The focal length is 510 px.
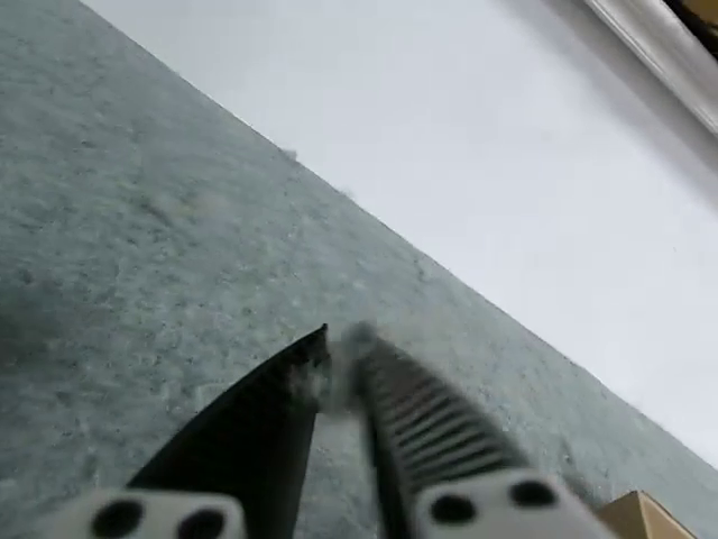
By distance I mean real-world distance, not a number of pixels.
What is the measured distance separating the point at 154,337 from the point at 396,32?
292 mm

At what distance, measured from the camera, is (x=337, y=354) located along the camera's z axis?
0.402 feet

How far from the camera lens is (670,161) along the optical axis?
0.42 metres

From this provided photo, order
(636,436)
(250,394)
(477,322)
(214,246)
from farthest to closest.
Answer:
(636,436)
(477,322)
(214,246)
(250,394)

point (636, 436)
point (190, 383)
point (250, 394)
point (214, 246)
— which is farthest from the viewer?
point (636, 436)

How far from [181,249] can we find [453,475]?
238mm

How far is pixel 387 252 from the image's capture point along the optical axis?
443mm

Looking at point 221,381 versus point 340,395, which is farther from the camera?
point 221,381

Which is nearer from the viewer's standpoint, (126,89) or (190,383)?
(190,383)

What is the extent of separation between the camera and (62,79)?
1.048 feet

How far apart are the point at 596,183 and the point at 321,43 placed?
26.0cm

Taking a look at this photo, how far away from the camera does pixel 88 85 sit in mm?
332

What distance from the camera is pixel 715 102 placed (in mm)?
379

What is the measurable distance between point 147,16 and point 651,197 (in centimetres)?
44.5

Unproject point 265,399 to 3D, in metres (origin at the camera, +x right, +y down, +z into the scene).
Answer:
(-0.019, 0.027, 0.106)

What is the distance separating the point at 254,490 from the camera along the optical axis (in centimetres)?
8.3

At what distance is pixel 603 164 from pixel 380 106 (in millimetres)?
195

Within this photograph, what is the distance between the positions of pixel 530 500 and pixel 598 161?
416 millimetres

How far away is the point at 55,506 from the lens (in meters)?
0.17

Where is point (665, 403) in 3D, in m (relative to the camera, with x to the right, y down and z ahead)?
(0.348, 0.150, 0.574)

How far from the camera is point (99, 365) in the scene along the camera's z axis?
0.21 metres

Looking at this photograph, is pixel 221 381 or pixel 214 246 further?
pixel 214 246

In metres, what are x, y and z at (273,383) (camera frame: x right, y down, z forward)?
(-0.019, 0.025, 0.111)
